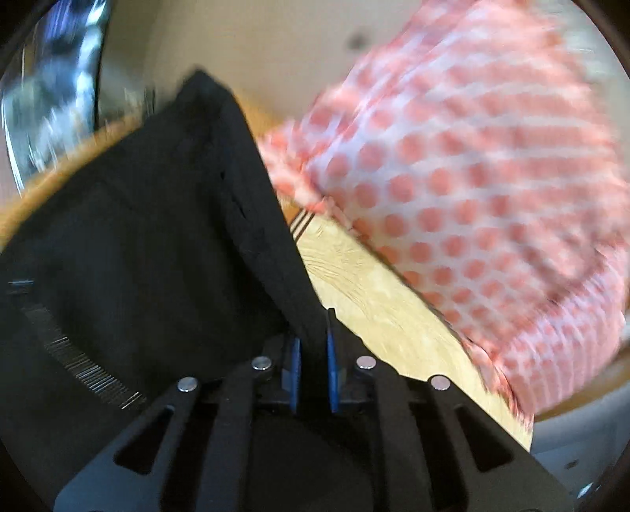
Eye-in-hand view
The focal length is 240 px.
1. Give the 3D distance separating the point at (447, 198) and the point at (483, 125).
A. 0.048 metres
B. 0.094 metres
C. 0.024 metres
B
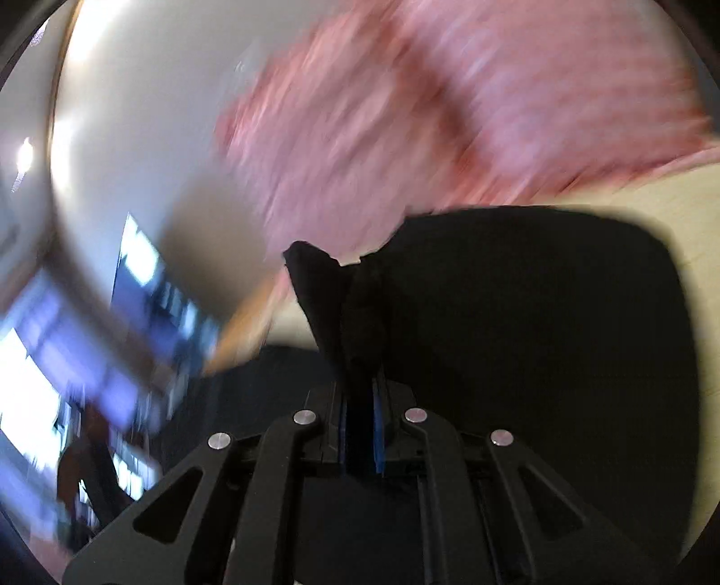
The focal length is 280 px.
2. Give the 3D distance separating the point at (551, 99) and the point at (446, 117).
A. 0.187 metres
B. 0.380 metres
A
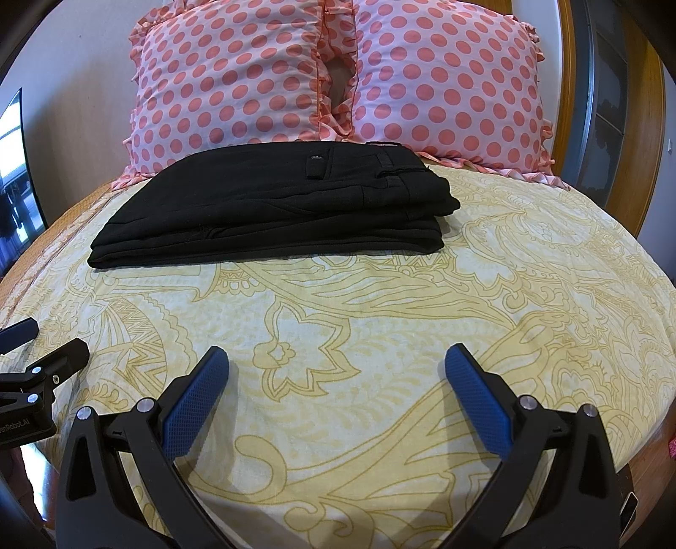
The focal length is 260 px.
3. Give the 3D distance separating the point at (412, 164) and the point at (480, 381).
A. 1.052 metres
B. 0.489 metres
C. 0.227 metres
C
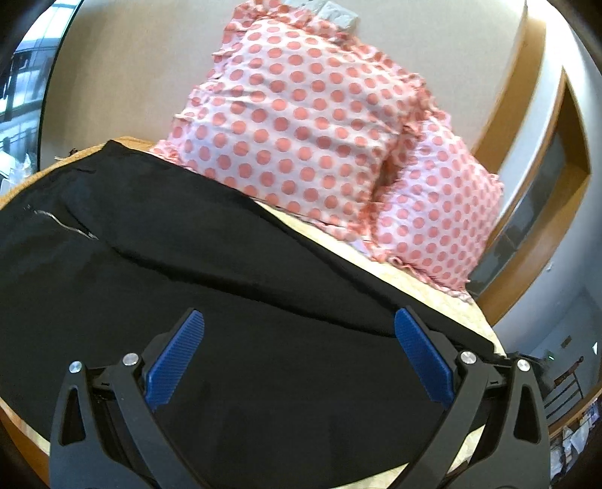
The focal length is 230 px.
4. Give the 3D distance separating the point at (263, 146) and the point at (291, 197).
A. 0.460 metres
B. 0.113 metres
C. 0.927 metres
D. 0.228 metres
B
